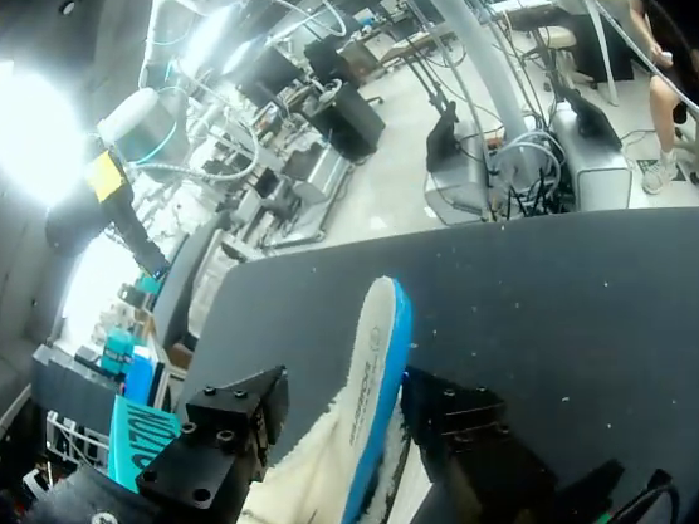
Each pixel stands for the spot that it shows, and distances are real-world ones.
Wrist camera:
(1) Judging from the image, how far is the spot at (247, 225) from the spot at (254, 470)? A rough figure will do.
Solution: approx 3.2 m
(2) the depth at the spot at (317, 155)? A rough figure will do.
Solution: 1.9 m from the camera.
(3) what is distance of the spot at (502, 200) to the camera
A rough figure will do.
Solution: About 0.9 m from the camera.
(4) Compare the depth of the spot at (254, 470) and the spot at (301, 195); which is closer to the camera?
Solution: The spot at (254, 470) is the nearer one.
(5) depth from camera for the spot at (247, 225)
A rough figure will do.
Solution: That's 3.0 m.
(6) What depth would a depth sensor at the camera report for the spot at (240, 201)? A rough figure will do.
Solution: The camera is 3.0 m from the spot at (240, 201).
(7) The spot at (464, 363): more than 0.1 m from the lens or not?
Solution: Yes.
